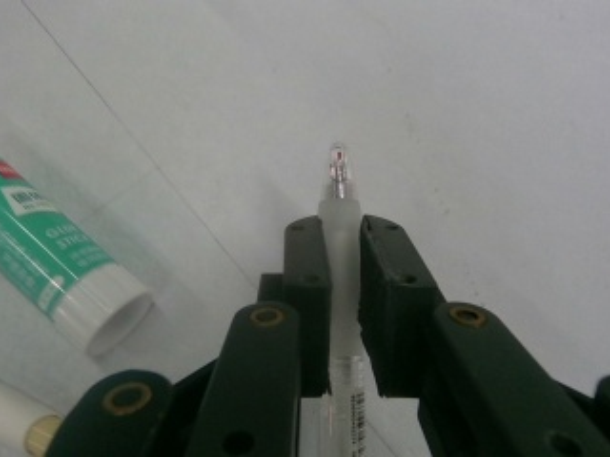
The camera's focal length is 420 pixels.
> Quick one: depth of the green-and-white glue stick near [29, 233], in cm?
The green-and-white glue stick near [29, 233] lies at roughly 12.0 cm from the camera.
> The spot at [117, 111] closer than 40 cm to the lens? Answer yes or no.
Yes.
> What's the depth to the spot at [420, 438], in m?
The estimated depth of the spot at [420, 438] from the camera is 0.132 m.
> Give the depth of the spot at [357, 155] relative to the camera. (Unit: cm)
The distance between the lens and the spot at [357, 155] is 15.7 cm.
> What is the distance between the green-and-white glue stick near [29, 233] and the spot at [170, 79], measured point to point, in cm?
The estimated distance from the spot at [170, 79] to the green-and-white glue stick near [29, 233] is 8.0 cm.
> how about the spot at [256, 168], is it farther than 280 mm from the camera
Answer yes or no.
No.
